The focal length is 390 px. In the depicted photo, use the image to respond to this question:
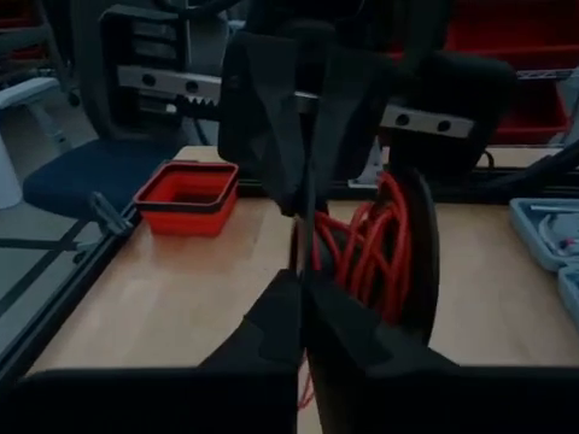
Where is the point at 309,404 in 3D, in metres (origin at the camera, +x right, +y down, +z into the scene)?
(0.015, 0.146, 0.303)

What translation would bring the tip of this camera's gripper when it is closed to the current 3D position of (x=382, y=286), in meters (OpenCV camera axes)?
(0.022, -0.001, 0.001)

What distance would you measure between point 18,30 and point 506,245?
155.33 inches

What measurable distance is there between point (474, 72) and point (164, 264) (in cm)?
37.5

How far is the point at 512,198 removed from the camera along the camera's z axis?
51.6 centimetres

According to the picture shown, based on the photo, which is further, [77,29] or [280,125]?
[77,29]

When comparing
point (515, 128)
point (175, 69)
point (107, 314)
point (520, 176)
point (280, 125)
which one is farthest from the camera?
point (515, 128)

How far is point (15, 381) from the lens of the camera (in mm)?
319

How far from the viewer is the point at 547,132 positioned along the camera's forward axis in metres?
1.766

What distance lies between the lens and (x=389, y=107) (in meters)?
0.187

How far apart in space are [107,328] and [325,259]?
33.3 centimetres

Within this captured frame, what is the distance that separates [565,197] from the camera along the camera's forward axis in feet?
1.680

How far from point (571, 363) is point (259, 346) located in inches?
14.35

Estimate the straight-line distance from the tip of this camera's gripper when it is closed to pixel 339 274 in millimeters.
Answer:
11

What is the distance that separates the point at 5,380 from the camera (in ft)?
1.022

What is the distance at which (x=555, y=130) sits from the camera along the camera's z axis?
1.760 meters

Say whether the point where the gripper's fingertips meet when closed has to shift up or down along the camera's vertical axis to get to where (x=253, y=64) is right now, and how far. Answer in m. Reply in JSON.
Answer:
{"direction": "up", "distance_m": 0.081}

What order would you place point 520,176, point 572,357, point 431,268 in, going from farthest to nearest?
point 520,176
point 572,357
point 431,268

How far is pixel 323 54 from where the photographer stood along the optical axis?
17.5 centimetres

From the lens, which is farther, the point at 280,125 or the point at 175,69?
the point at 175,69

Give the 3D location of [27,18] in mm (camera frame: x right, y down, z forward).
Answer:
(-2288, -1729, 3262)

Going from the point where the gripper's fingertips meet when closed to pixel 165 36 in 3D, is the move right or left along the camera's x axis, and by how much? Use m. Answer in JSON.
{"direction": "left", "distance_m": 0.062}

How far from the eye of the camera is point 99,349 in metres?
0.351

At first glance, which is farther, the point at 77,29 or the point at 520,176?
the point at 77,29

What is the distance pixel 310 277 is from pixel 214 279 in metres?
0.345

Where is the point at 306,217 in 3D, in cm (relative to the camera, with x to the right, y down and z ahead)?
(0.5, 0.0, 11.3)

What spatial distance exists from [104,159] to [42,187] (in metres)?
0.221
